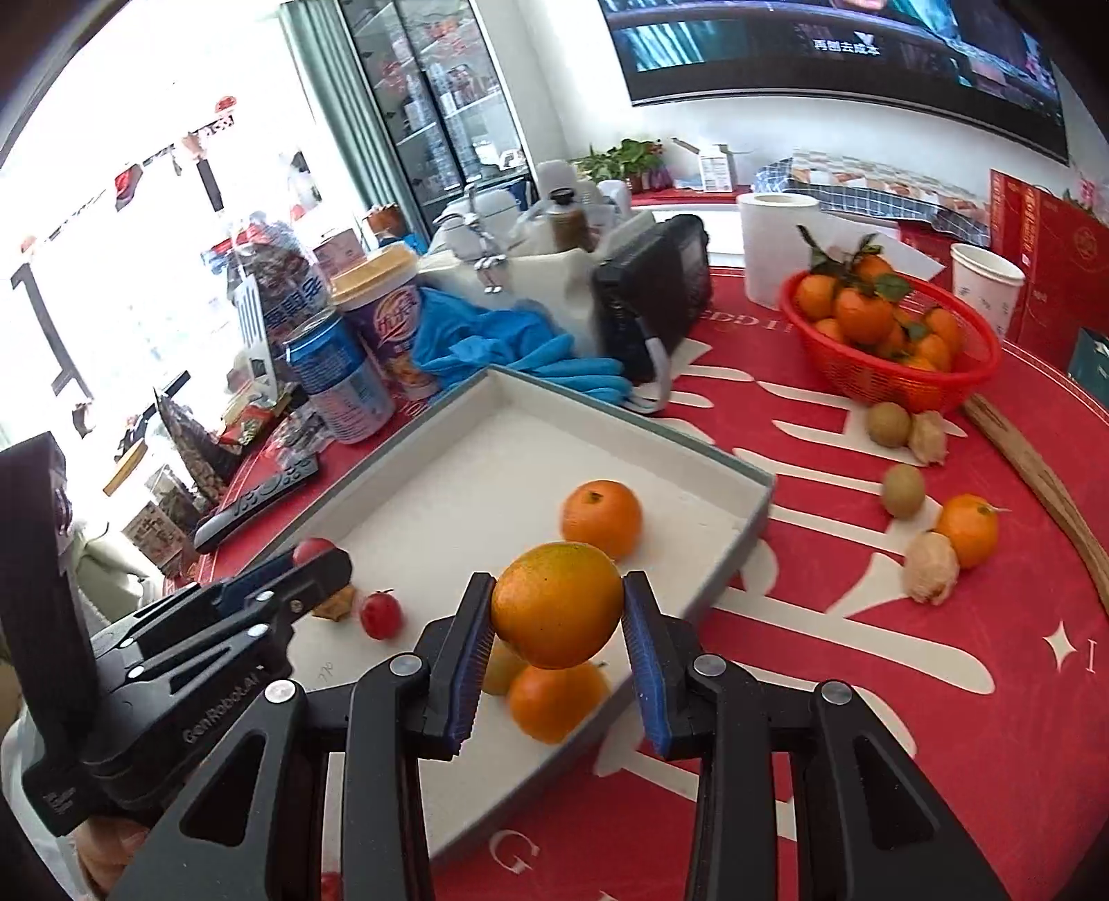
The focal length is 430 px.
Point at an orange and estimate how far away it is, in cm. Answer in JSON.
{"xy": [560, 595], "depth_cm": 10.1}
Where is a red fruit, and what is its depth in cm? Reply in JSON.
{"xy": [382, 621], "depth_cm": 18.3}
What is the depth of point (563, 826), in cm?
11.8
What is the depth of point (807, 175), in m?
0.942
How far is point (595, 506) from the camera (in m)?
0.182
